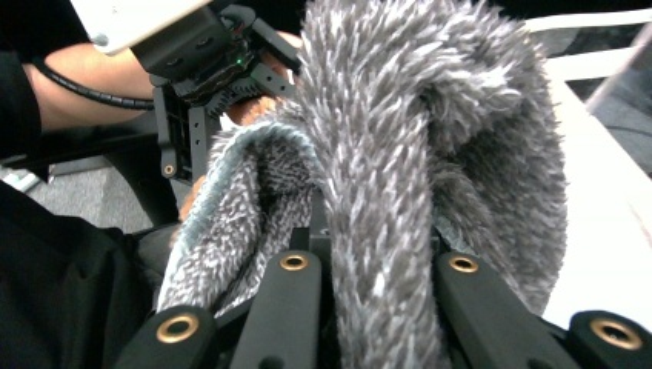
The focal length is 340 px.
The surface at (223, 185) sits 3.7 inches from the camera.
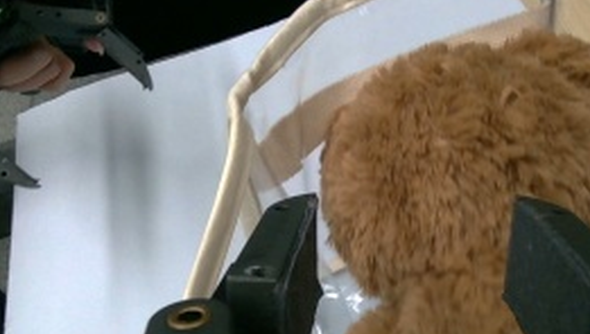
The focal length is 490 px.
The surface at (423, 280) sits 6.7 inches from the camera.
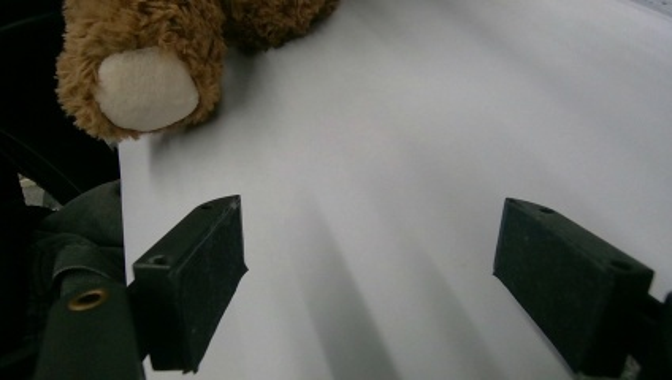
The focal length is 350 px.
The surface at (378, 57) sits 8.2 inches from the camera.
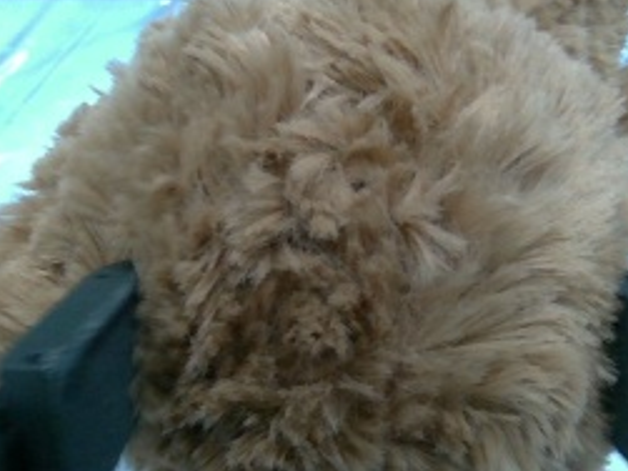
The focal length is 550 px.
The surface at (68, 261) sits 3.6 inches from the camera.
